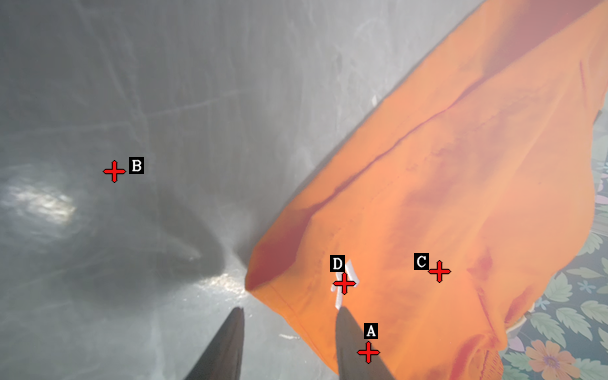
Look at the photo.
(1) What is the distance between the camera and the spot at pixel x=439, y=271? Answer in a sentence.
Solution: It's 17.7 centimeters away.
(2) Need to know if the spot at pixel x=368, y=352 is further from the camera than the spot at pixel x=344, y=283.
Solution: no
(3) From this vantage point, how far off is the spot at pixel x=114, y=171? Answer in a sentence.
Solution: The spot at pixel x=114, y=171 sits about 7.1 centimeters away.
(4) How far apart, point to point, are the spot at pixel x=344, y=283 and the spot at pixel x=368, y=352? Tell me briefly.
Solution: 7.4 centimeters
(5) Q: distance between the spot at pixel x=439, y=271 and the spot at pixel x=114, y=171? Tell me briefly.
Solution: Best guess: 21.0 centimeters.
